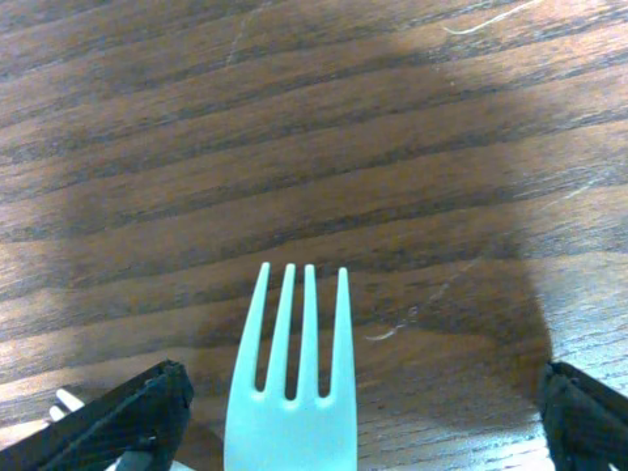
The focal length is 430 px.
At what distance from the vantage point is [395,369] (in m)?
0.10

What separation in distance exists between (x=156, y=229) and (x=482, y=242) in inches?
2.95

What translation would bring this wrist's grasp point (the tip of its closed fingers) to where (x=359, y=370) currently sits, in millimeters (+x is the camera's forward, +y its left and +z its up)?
(4, -1, 2)

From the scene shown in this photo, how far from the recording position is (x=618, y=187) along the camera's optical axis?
0.09 m

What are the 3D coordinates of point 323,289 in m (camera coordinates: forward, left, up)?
(0.098, -0.002, -0.012)

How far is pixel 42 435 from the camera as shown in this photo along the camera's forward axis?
6.7 centimetres

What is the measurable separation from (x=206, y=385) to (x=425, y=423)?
5.3 centimetres

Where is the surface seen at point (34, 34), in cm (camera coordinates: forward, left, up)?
(10.3, 6.3, 4.6)

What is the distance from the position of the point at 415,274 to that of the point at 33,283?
0.09m

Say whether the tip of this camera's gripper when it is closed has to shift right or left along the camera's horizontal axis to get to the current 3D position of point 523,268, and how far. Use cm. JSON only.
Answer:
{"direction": "right", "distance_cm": 3.8}

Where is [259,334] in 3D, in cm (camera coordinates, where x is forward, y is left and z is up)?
(10.1, 1.2, -2.3)

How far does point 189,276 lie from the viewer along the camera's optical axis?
0.10m

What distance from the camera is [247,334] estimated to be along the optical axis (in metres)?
0.10

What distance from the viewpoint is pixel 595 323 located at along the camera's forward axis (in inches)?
3.51

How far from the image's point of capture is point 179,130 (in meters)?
0.10

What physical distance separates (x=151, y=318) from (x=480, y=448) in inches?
3.30

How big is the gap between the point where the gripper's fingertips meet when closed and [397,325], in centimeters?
1.7

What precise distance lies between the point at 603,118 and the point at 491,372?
0.06 meters

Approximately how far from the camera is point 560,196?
8.8 cm

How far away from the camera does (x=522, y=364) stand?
3.65 inches

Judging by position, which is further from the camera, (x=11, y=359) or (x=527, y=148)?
(x=11, y=359)

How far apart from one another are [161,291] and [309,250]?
0.120ft
